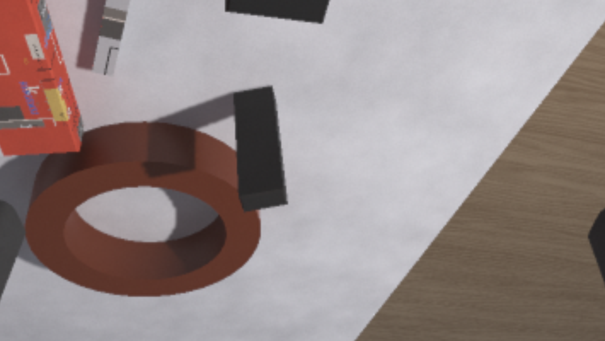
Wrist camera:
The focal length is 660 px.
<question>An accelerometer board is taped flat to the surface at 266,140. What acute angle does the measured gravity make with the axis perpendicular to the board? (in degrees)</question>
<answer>90°.</answer>
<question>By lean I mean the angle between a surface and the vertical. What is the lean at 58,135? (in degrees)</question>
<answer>90°.</answer>
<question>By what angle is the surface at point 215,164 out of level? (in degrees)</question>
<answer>89°.</answer>
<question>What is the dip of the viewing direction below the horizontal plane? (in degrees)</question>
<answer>41°.</answer>
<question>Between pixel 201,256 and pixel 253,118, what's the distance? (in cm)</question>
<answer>10.5cm.</answer>
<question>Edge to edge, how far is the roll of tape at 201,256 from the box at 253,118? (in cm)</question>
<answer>2.2cm.</answer>
